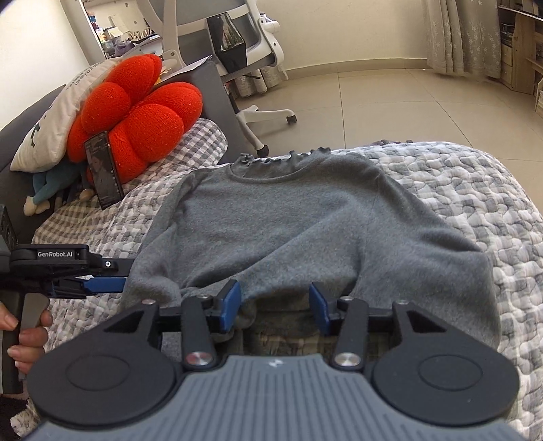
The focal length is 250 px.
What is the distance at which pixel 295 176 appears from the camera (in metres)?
0.306

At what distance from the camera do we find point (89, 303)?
27.7cm

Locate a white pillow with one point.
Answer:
(61, 112)

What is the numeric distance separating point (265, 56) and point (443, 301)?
1.083m

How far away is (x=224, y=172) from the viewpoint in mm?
369

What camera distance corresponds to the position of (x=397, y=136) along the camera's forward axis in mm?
998

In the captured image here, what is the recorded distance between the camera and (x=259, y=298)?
19.9cm

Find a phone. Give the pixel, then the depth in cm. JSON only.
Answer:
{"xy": [105, 169], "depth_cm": 43.5}

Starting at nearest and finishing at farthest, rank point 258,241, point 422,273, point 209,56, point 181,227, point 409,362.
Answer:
point 409,362
point 422,273
point 258,241
point 181,227
point 209,56

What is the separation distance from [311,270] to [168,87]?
58.5 cm

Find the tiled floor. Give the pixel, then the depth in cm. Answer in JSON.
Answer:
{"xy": [390, 101], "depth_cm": 123.7}

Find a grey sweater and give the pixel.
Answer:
(305, 221)

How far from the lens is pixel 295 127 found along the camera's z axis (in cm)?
126.4

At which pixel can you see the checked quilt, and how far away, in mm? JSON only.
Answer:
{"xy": [475, 189], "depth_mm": 218}

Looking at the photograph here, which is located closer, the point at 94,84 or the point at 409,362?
the point at 409,362

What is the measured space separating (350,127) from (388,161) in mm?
975

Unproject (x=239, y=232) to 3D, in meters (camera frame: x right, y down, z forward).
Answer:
(-0.038, 0.008, 0.282)

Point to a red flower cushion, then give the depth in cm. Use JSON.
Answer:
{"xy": [135, 115], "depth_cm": 46.1}

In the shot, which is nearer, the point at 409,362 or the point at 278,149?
the point at 409,362

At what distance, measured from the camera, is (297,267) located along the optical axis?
0.209 m

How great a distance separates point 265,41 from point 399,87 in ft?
3.265

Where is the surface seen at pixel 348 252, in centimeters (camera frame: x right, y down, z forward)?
(6.3, 2.3, 20.6)

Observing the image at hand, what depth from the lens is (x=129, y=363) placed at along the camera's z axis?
0.049 m
